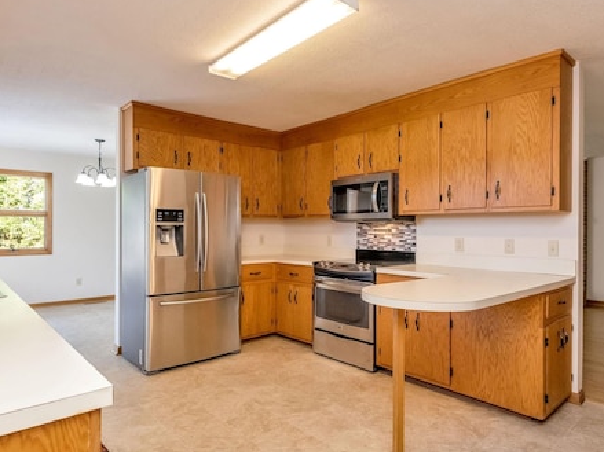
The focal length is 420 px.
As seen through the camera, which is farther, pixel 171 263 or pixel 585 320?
pixel 585 320

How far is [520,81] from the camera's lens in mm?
2828

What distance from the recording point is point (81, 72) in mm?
3075

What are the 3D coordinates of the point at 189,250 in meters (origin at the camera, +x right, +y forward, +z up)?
(-0.97, 3.59, -0.22)

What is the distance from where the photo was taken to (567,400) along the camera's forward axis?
2806 mm

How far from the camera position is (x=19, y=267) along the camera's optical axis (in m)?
5.98

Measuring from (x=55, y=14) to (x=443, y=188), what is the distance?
2.72 metres

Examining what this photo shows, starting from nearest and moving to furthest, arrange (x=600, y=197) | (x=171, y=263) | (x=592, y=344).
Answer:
1. (x=171, y=263)
2. (x=592, y=344)
3. (x=600, y=197)

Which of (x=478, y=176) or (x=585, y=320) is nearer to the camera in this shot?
(x=478, y=176)

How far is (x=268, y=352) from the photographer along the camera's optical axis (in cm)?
398

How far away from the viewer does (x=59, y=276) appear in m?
6.32

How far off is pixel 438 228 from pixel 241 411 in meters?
2.20

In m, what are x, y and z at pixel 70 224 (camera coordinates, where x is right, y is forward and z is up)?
(-3.54, 6.45, 0.01)

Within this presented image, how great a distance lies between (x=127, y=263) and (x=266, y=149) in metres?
1.95

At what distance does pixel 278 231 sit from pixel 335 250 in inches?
35.0

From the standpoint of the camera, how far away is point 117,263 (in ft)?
12.8

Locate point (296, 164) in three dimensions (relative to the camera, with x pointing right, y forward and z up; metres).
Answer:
(-0.06, 4.67, 0.68)

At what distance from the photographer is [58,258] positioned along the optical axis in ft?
20.7

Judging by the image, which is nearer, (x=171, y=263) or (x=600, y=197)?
(x=171, y=263)

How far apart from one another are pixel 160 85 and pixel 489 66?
2422mm

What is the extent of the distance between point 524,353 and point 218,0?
265cm

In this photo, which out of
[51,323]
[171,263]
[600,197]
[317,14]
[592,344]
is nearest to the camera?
[317,14]

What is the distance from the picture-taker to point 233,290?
391 centimetres
